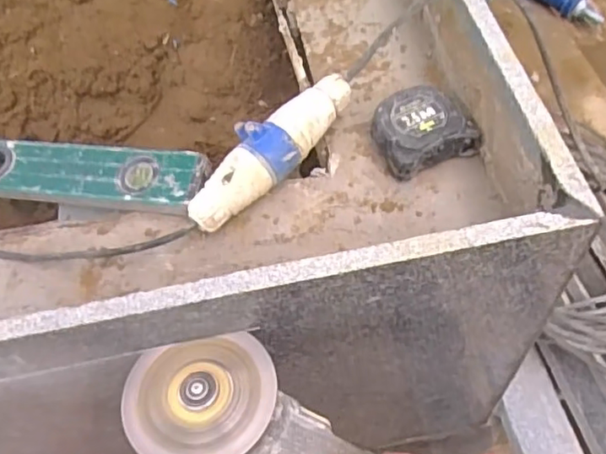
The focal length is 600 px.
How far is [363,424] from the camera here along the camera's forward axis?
0.694 metres

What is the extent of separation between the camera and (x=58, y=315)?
407 mm

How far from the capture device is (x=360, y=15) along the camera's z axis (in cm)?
71.7

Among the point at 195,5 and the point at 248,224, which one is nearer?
the point at 248,224

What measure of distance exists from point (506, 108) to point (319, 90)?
176 millimetres

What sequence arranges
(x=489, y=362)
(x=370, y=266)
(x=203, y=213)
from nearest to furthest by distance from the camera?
(x=370, y=266)
(x=203, y=213)
(x=489, y=362)

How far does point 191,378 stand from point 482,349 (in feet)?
0.974

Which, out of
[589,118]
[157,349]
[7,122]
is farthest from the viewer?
[589,118]

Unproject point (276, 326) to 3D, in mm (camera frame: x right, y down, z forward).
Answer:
(-20, 76, 456)

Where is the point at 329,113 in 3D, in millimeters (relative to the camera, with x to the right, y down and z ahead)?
(26, -109, 575)

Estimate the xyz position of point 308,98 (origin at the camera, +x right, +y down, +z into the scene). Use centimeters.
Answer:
(0.5, -12.3, 57.0)

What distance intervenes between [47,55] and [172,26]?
18.8 centimetres

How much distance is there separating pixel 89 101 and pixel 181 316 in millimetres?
492

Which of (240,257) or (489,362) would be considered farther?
(489,362)

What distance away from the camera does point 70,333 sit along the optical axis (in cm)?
40.9

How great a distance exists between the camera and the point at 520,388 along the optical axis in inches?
31.91

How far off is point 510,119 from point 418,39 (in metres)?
0.225

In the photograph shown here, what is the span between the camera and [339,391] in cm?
60.4

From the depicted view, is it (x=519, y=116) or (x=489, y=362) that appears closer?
(x=519, y=116)

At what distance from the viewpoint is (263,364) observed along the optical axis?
430 mm

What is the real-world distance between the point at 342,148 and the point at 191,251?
18.4cm

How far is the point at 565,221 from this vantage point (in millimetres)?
411

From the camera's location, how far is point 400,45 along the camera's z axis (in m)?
0.679
